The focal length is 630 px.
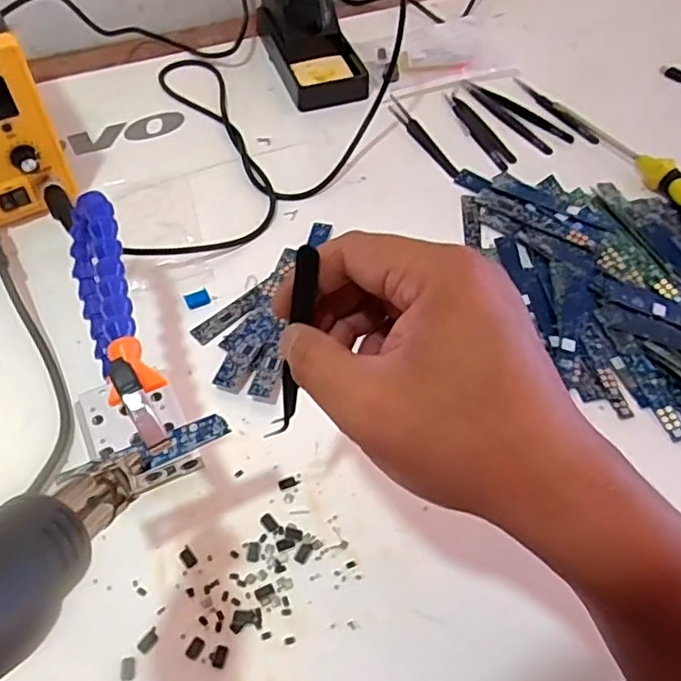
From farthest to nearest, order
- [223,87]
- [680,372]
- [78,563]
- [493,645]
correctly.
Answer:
[223,87], [680,372], [493,645], [78,563]

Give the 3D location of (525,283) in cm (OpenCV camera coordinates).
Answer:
(13.4, -4.2, 46.0)

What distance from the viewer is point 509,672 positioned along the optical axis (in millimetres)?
320

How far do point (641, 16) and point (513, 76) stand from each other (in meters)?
0.148

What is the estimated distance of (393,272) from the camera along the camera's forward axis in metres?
0.229

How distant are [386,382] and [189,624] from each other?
0.201 metres

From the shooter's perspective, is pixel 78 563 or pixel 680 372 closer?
pixel 78 563

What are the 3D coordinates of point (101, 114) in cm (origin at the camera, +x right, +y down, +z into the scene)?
(-21.8, -20.6, 56.7)

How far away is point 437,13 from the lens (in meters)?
0.658

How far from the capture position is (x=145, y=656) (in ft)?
1.046

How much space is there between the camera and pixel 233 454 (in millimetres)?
383

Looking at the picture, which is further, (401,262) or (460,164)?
(460,164)

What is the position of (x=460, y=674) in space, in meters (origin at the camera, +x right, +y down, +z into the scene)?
(0.060, 0.168, 0.321)

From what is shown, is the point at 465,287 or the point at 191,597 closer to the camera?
the point at 465,287

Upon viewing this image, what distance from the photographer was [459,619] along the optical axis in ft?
1.097

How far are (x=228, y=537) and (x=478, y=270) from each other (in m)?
0.219

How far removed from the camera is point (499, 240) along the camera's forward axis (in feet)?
1.597

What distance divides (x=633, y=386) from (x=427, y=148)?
0.265m

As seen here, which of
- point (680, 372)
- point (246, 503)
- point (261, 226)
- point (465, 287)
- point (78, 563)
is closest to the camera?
point (78, 563)

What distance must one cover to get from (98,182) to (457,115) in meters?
0.324

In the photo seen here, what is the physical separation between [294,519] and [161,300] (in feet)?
0.617

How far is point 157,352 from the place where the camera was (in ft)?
1.397

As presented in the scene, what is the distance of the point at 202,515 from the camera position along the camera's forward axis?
36.2cm
